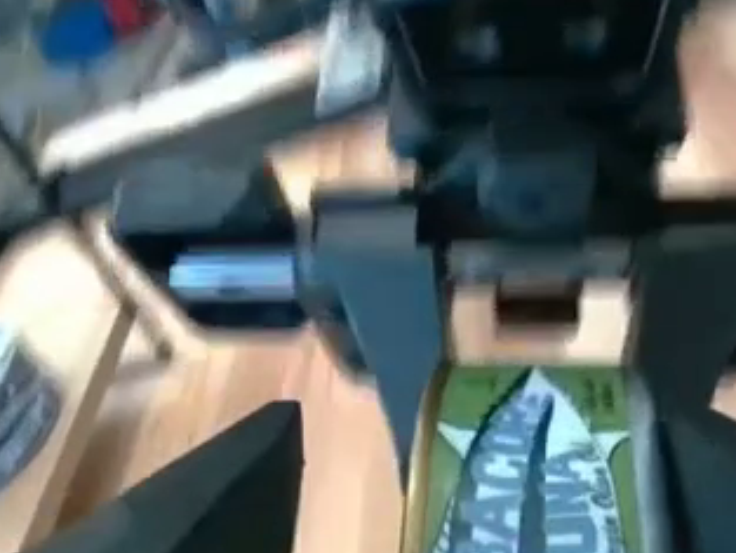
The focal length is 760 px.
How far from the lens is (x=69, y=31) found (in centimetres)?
378.8

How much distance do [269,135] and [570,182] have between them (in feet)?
1.45

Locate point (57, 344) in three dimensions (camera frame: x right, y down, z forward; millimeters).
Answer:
(-153, 34, 386)

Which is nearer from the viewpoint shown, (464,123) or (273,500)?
(273,500)

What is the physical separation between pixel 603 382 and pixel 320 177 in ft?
1.37

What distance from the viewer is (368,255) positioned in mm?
144

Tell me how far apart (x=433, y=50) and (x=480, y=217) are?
3.6 centimetres

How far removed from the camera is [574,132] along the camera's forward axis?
0.15 m

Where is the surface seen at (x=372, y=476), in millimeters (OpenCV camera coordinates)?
(2, 80, 301)

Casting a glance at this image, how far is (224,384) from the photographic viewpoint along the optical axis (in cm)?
38.5

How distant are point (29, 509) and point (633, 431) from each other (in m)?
0.27

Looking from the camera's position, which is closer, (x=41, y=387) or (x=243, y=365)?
(x=41, y=387)

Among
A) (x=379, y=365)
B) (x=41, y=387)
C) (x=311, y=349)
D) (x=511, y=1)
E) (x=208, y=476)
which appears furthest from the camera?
(x=311, y=349)

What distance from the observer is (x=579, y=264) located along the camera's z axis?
159 mm

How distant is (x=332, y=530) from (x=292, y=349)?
11.5cm

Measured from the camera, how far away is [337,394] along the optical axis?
13.61 inches

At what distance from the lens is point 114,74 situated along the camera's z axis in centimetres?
360.2

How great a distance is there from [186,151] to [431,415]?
1.723 feet

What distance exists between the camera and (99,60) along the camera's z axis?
383.6 centimetres

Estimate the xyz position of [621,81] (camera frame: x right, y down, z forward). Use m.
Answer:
(0.049, -0.038, 0.145)

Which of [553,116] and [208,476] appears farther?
[553,116]

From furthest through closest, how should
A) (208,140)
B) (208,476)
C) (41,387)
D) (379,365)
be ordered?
(208,140)
(41,387)
(379,365)
(208,476)

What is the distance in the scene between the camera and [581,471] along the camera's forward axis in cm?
9.9
